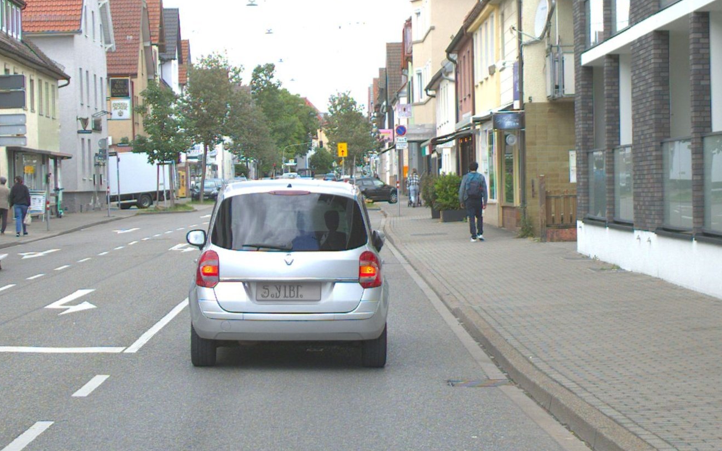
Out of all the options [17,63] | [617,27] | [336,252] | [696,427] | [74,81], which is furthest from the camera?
[74,81]

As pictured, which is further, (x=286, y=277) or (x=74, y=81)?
(x=74, y=81)

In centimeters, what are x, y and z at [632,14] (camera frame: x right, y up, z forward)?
(426, 330, 2992)

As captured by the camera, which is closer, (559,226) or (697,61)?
(697,61)

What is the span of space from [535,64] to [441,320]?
21851mm

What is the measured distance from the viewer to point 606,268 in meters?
28.7

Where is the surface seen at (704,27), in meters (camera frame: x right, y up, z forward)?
(4.47, 2.55, 24.82)

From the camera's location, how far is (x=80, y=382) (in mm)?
14630

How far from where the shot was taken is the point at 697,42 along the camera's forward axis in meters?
26.2

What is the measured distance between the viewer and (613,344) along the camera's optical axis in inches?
653

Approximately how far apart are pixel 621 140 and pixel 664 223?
7845 millimetres

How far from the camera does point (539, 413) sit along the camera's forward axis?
1275 centimetres

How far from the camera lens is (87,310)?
73.1ft

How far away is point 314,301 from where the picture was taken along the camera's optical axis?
15.0 meters

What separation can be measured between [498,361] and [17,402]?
4.89 m

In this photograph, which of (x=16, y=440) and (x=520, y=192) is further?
(x=520, y=192)

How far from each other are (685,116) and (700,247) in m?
2.69

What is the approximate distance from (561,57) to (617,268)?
46.2 ft

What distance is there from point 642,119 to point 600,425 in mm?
19393

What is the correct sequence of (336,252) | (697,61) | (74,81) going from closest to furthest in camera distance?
(336,252)
(697,61)
(74,81)

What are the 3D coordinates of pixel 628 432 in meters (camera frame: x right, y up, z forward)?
(1.50, -1.15, 10.65)

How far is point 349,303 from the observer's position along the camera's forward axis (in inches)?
590

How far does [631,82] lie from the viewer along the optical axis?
30.0m
